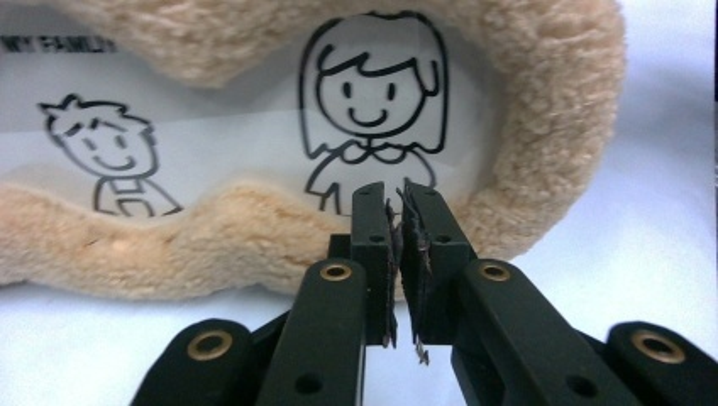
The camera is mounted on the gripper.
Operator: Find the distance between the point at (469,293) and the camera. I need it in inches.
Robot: About 2.7 inches.
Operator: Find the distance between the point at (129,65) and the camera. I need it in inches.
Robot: About 3.9 inches.
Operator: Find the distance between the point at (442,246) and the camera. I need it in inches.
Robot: About 3.0 inches.
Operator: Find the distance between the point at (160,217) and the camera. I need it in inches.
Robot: About 5.1 inches.
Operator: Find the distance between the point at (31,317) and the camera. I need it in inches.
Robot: About 5.6 inches.
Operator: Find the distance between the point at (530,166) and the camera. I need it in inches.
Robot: About 3.9 inches.
